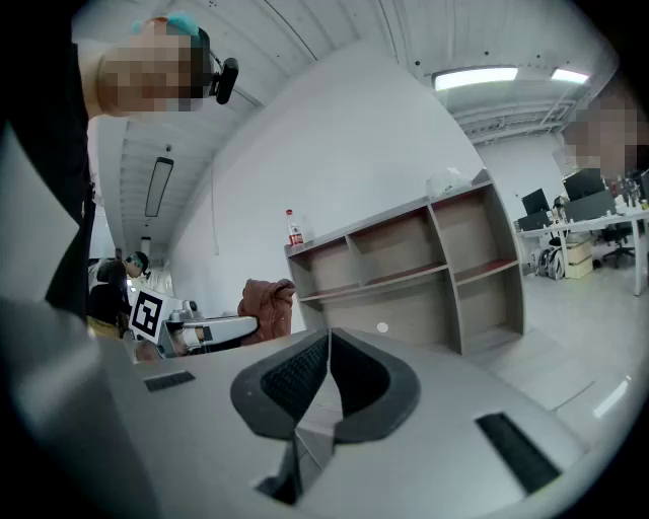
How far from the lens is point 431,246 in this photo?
54.4 centimetres

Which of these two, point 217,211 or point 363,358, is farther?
point 217,211

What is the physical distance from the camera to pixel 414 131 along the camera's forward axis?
0.523 m

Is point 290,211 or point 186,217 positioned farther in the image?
point 186,217

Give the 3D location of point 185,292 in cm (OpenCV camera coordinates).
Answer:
(-249.8, 64.1, 210.3)

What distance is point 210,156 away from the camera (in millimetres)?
1525

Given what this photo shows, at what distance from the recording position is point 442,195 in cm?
41.1

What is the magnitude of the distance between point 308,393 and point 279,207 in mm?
961

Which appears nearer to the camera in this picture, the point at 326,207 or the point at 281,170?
the point at 326,207

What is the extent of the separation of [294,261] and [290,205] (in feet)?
1.142

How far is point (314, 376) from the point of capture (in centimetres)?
8.6

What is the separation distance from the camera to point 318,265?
0.792 m

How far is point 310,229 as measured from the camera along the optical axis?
0.803 metres

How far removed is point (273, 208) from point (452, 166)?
98.3cm

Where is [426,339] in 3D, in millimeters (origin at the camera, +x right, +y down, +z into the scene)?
(435, 361, 550)

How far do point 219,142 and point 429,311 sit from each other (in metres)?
2.538

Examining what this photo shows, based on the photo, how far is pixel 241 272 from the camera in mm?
1142

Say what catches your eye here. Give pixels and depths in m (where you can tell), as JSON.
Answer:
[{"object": "cloth", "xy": [266, 304], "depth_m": 0.215}, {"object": "shelf", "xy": [426, 264]}]
